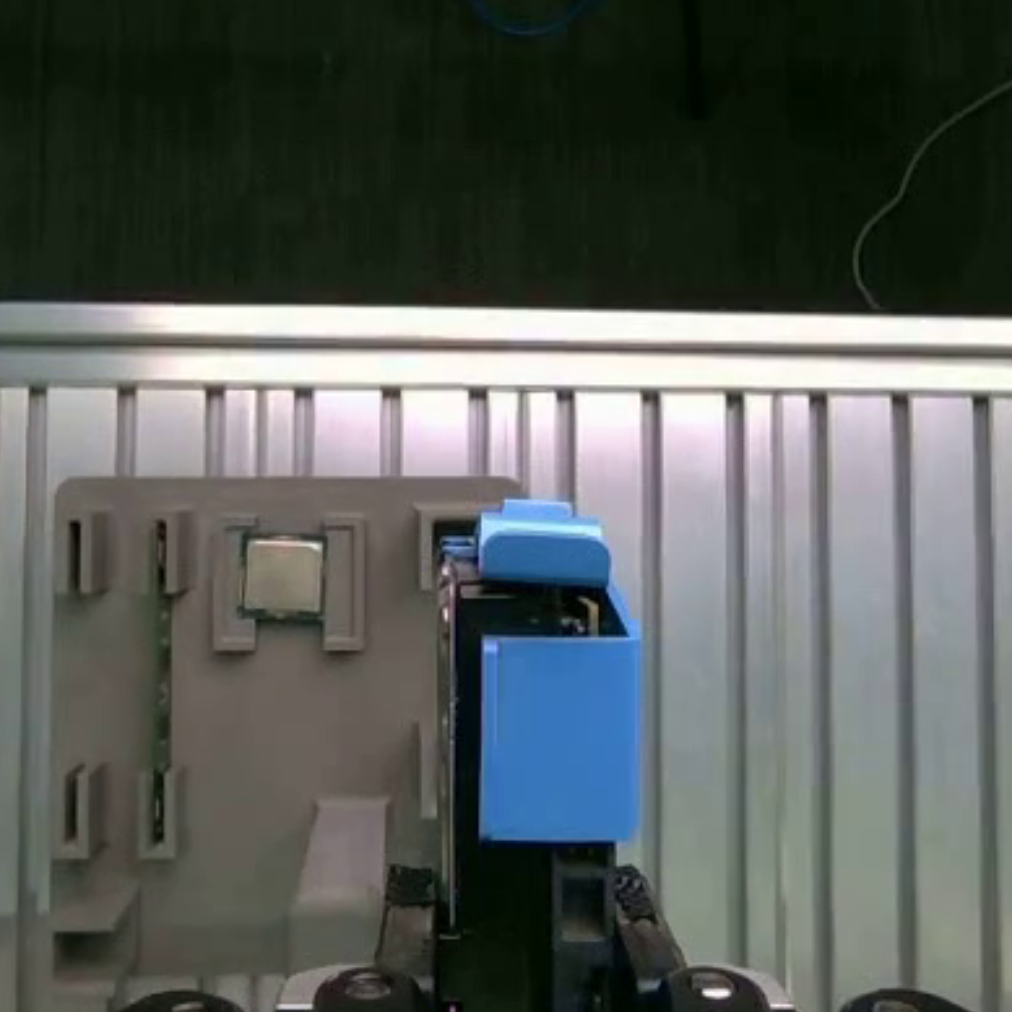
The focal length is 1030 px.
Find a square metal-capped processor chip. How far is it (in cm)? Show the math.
Position in the image: (282, 563)
Opposite edges: (243, 577), (323, 577)
Apparent size = 323 - 243 = 80 px
Physical size: about 3.4 cm
Distance = focal length * physical size / apparent size = 1030 * 3.4 / 80 = 43.8 cm
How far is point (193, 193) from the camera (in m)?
1.280
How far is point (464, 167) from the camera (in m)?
1.300
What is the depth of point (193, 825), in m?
0.444
